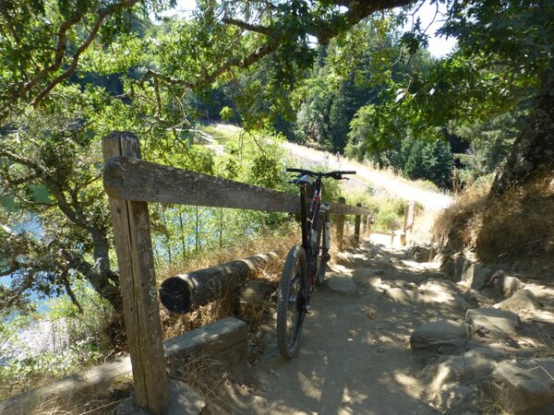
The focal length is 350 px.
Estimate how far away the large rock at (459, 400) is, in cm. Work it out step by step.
Edge pixels: (439, 397), (475, 397)
Physical span ≈ 24.2 cm
Span in pixels = 475 − 439 = 36 px
Depth = focal length × physical span / span in pixels = 350 × 24.2 / 36 = 235.3 cm
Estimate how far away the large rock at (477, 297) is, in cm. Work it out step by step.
Edge pixels: (464, 291), (488, 306)
Physical span ≈ 32.7 cm
Span in pixels = √((488 − 464)² + (306 − 291)²) = 28 px
Depth = focal length × physical span / span in pixels = 350 × 32.7 / 28 = 408.8 cm
